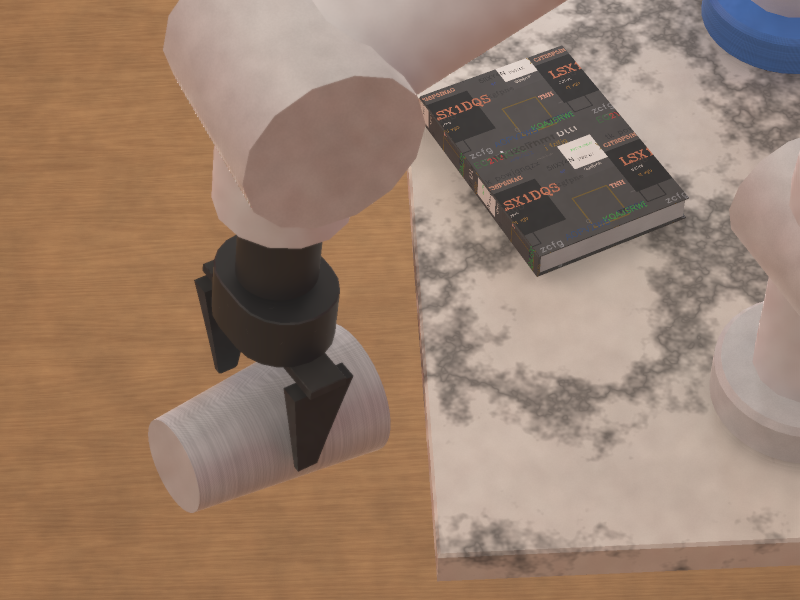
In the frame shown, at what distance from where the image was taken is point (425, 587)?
206.7cm

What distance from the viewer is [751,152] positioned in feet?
4.843

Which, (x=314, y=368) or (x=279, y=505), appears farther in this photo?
(x=279, y=505)

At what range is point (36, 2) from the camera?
104.18 inches

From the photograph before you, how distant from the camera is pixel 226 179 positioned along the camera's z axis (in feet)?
3.091

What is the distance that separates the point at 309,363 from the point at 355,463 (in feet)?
3.800

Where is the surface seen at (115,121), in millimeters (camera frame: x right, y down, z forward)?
(-348, -218, 2504)

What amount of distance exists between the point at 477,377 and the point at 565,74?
0.276 m

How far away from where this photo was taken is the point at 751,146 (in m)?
1.480

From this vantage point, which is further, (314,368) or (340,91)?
(314,368)

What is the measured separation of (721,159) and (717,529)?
321mm

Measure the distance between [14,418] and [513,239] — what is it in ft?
3.117

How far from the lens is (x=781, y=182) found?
1199 millimetres

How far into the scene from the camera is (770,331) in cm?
126.0

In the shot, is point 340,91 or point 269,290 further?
point 269,290

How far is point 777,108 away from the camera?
150.6cm

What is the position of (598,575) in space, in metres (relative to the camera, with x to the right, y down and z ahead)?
(0.201, 0.279, 2.076)
